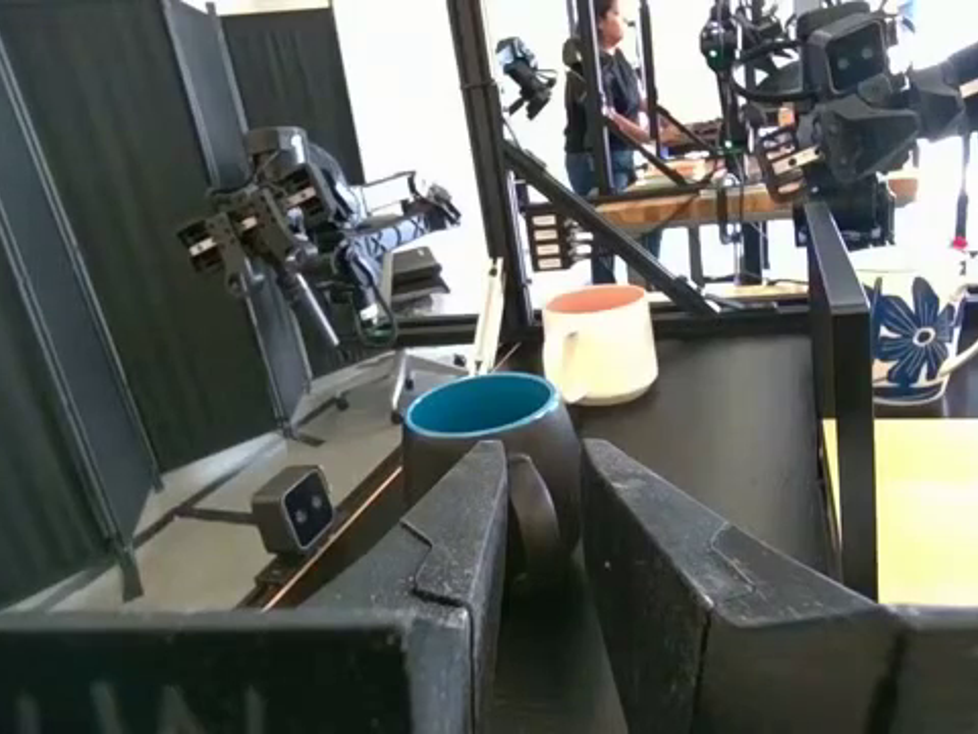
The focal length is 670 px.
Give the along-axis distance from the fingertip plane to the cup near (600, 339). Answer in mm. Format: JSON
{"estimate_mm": 396}

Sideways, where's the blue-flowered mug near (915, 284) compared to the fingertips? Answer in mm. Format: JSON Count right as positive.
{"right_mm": 276}

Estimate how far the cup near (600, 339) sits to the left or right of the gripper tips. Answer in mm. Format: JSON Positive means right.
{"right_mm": 70}

